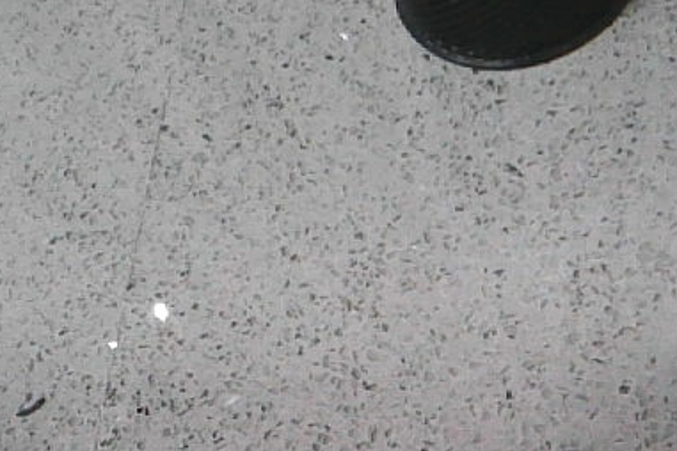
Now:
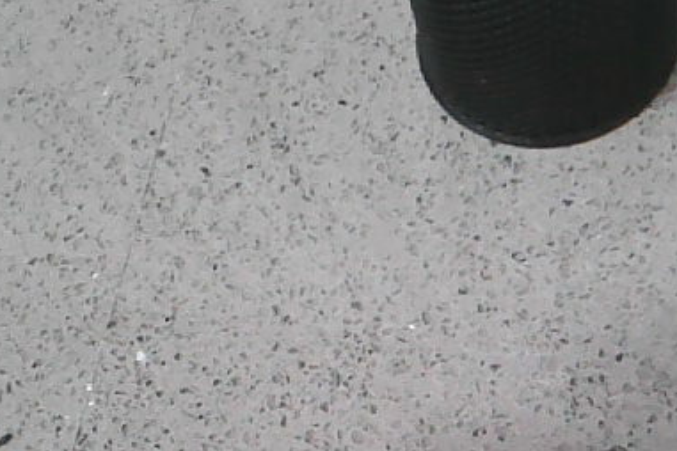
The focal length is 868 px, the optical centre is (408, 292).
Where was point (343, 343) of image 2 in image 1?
[351, 271]
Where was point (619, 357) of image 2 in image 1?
[618, 245]
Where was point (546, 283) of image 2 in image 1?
[539, 188]
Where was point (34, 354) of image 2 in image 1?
[60, 322]
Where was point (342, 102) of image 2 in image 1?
[328, 57]
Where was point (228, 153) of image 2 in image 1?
[226, 118]
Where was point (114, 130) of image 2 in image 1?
[119, 114]
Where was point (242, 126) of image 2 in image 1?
[237, 93]
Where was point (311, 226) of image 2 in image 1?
[310, 171]
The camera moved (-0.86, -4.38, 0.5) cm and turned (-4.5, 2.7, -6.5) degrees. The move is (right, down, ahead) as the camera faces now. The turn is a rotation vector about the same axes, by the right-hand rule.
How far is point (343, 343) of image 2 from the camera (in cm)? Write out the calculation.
Match in image 1: (351, 271)
Lens distortion: small
Without the rotation = (351, 271) rotated by (4.5, -2.7, 6.5) degrees = (316, 194)
Parallax in y = 194 - 343 = -149 px
Pixels from centre = 194 - 292 = -98 px
Depth = (focal length * move down - pixels from centre * move ahead) / parallax = (868 * (-4.38) - (-98) * 0.5) / (-149) = (-3801.84 - (-49)) / (-149) = -3752.84 / (-149) = 25.2 cm
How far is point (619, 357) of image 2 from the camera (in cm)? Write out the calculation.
Match in image 1: (618, 245)
Lens distortion: small
Without the rotation = (618, 245) rotated by (4.5, -2.7, 6.5) degrees = (584, 199)
Parallax in y = 199 - 357 = -158 px
Pixels from centre = 199 - 292 = -93 px
Depth = (focal length * move down - pixels from centre * move ahead) / parallax = (868 * (-4.38) - (-93) * 0.5) / (-158) = (-3801.84 - (-46.5)) / (-158) = -3755.34 / (-158) = 23.8 cm
